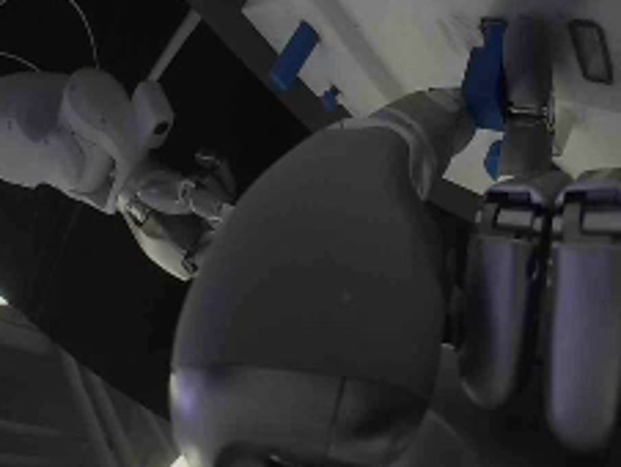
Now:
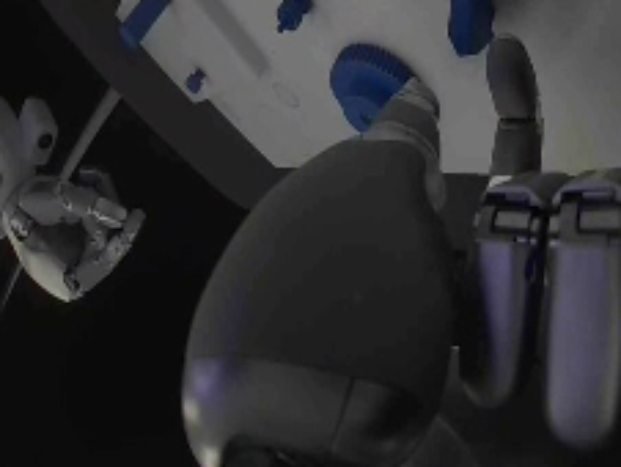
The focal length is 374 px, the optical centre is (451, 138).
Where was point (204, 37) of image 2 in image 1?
[354, 79]
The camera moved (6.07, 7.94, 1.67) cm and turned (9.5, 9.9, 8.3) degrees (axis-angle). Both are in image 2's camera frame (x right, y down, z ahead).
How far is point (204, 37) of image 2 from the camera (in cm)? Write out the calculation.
Match in image 1: (354, 79)
Lens distortion: too large to triangulate
Depth by eye ≈ 22.8 cm
